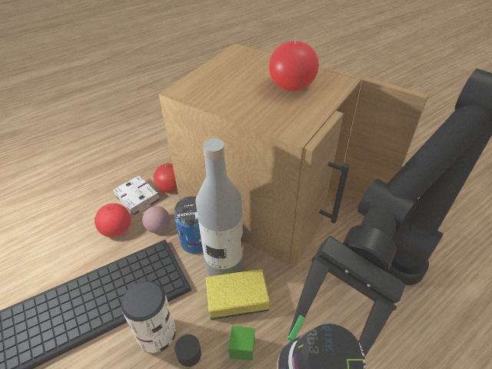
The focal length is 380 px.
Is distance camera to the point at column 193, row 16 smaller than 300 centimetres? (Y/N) Y
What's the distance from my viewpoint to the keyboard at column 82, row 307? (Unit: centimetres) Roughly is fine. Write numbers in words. sixty-eight centimetres
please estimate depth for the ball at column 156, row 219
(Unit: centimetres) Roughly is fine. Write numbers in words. seventy-eight centimetres
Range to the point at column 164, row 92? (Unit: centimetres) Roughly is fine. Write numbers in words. sixty-six centimetres
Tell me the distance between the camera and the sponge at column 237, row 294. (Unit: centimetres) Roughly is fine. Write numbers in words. sixty-eight centimetres
